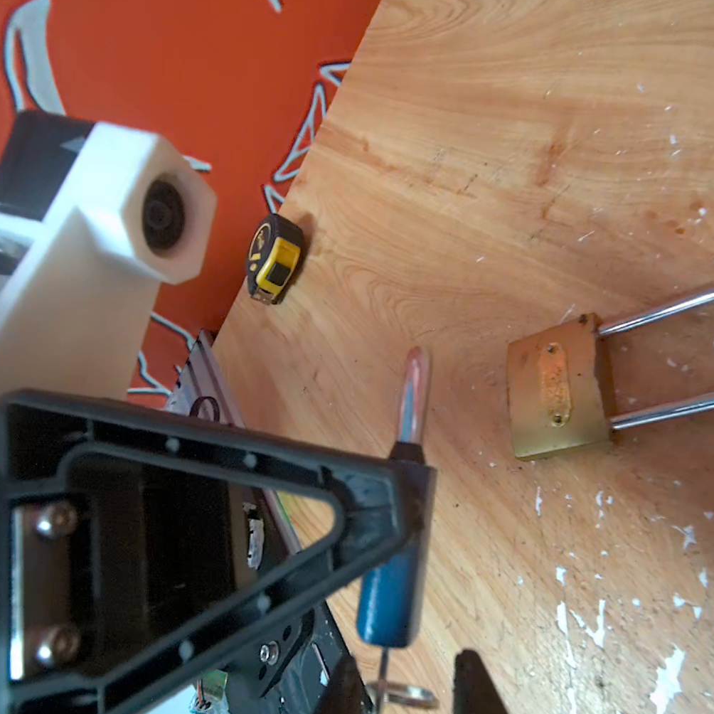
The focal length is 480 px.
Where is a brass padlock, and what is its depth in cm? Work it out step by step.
Position in the image: (559, 362)
Edge pixels: (646, 312), (671, 418)
Size in the image = √((671 - 646)² + (418 - 312)²) = 109 px
Real size ≈ 4.5 cm
Distance from the camera = focal length × real size / size in the image = 480 × 4.5 / 109 = 19.8 cm
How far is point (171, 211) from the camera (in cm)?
14.0
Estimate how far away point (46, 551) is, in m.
0.089
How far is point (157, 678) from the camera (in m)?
0.087
